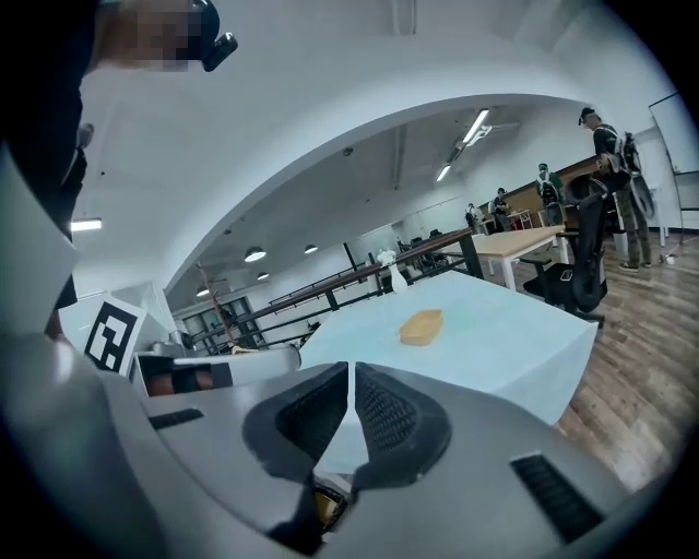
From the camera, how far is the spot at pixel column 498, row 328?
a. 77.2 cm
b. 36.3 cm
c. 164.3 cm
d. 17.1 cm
b. 36.3 cm

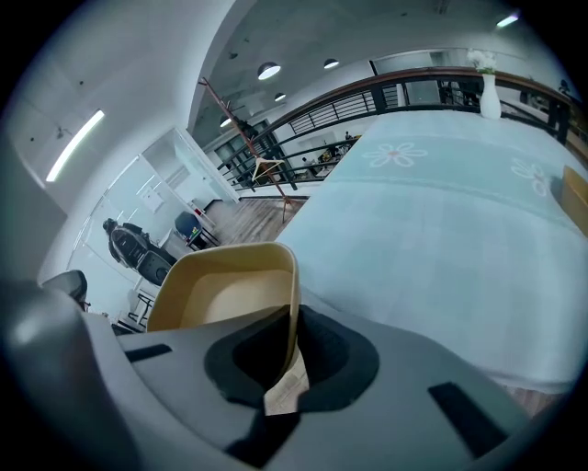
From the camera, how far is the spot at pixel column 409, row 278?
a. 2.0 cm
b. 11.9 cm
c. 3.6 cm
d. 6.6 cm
b. 11.9 cm

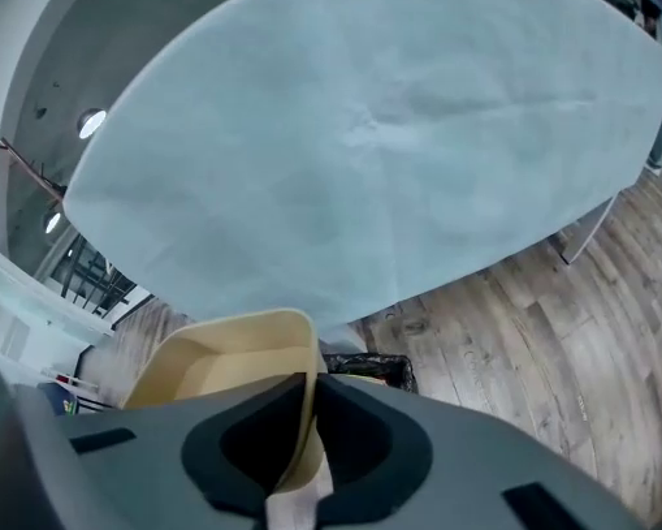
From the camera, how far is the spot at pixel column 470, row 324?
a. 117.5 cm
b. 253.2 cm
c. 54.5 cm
c. 54.5 cm

